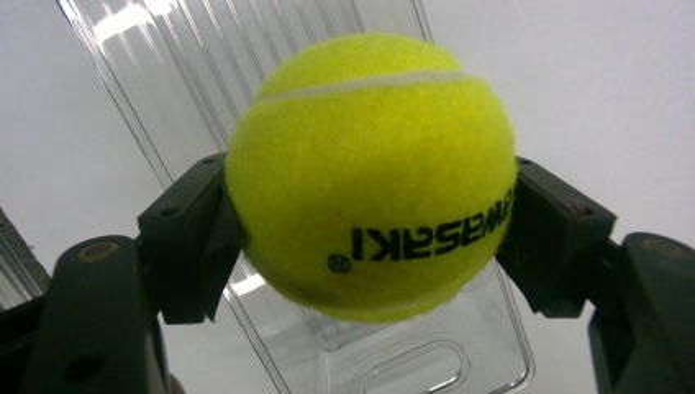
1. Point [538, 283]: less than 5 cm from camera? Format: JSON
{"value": false}
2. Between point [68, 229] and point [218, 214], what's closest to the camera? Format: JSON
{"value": "point [218, 214]"}
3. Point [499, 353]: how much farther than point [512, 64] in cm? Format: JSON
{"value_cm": 4.4}
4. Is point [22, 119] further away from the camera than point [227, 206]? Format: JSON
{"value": true}
